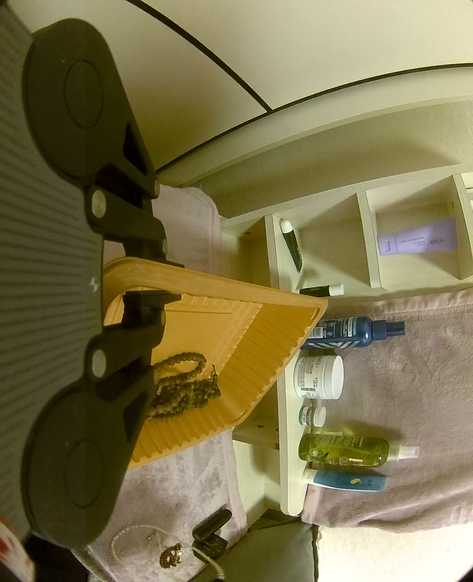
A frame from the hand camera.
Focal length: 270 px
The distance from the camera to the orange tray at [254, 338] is 330 mm.
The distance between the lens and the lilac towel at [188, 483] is 283 mm.
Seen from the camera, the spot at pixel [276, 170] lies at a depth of 463 mm.
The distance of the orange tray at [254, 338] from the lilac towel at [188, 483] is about 222 mm.
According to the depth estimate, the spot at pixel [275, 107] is 399 mm from the camera.
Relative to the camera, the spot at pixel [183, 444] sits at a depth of 253 mm.
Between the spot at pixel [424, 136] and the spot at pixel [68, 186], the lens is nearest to the spot at pixel [68, 186].
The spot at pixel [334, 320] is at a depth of 342 mm.
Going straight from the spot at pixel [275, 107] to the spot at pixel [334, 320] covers 366 mm.
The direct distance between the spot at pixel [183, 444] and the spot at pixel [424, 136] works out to 540 mm.
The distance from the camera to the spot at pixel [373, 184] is 278 mm.
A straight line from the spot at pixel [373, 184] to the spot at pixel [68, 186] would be 317 mm long.
